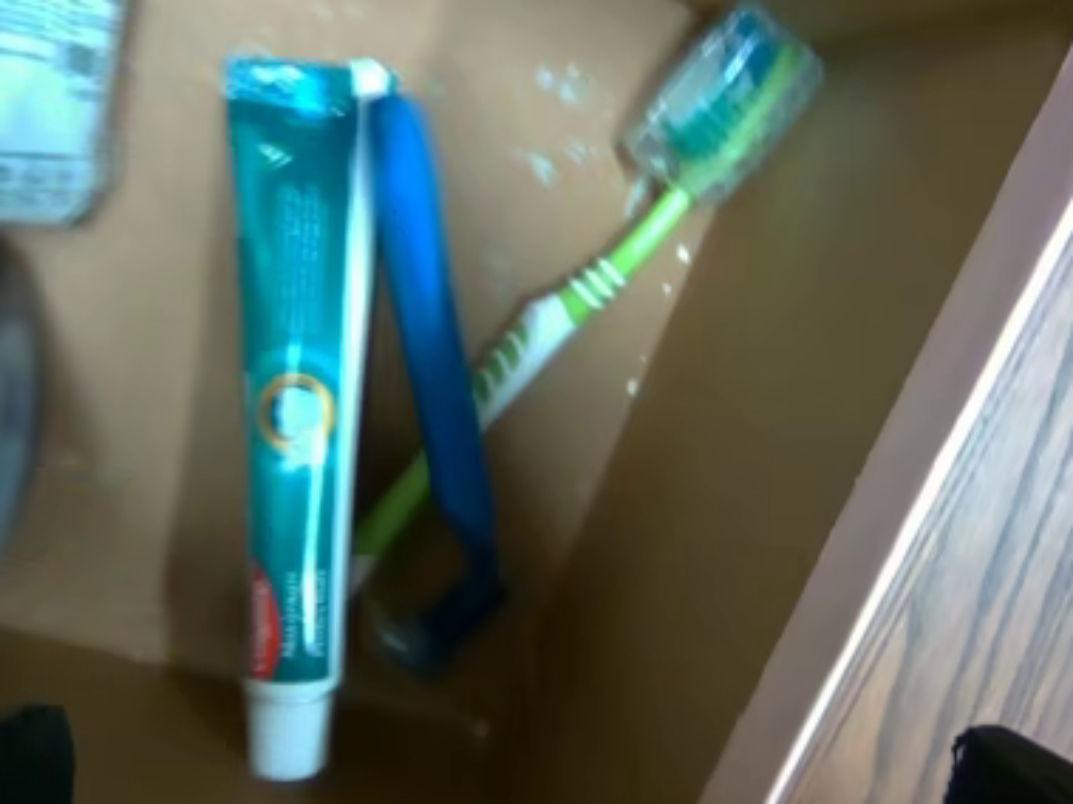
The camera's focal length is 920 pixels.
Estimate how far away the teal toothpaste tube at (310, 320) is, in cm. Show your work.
Actual span ≈ 14.9 cm
Endpoints: (310, 63), (310, 777)
Span in the image = 777 - 63 = 714 px
Depth = focal length × actual span / span in the image = 920 × 14.9 / 714 = 19.2 cm
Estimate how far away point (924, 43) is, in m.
0.150
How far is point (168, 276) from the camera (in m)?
0.194
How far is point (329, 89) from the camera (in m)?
0.184
